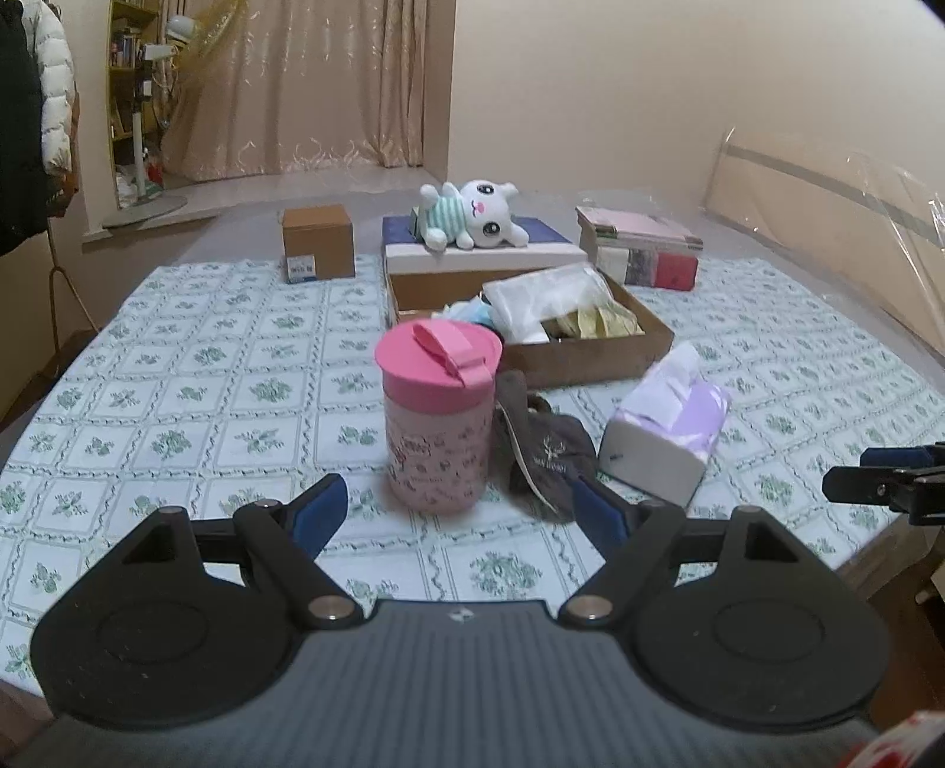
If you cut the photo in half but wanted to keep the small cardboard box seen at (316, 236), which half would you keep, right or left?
left
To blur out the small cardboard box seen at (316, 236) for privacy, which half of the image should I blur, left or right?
left
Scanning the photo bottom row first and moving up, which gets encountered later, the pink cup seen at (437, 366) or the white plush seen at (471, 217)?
the white plush
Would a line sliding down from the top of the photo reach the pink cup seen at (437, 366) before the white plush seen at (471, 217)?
no
